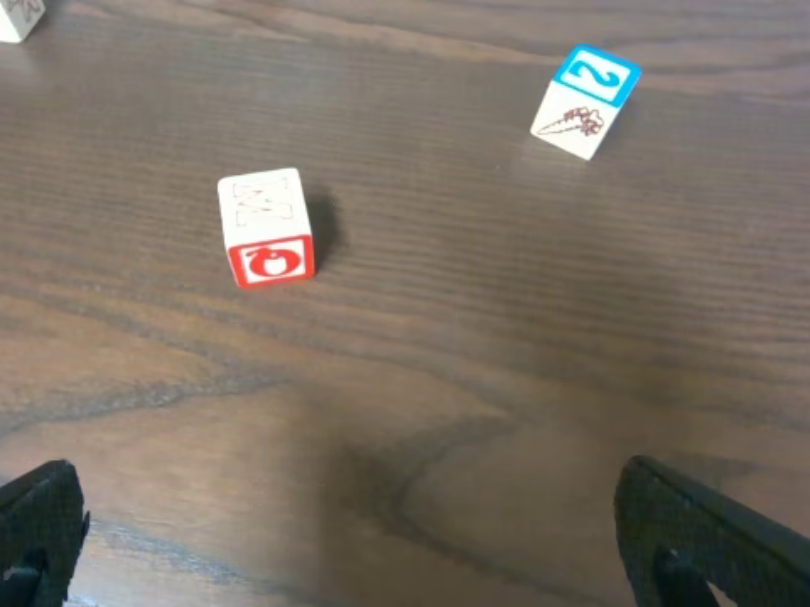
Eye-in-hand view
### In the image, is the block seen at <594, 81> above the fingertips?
yes

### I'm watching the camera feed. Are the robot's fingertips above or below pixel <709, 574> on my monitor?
above

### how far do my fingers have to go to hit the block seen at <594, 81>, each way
right 0.10 meters; up 0.06 meters; forward 0.17 meters

